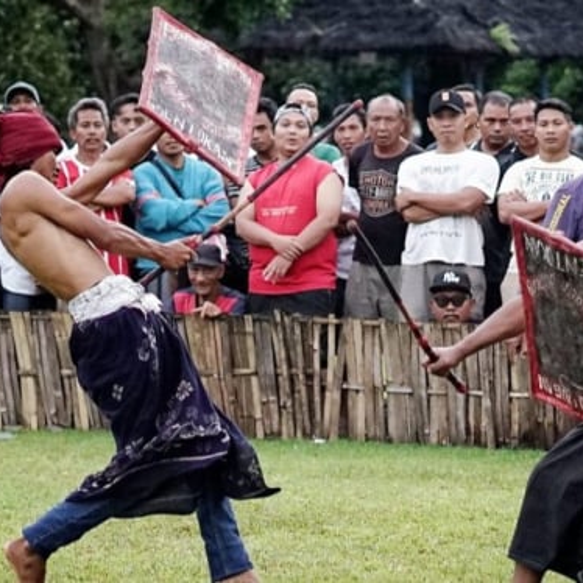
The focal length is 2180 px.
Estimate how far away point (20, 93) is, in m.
15.391
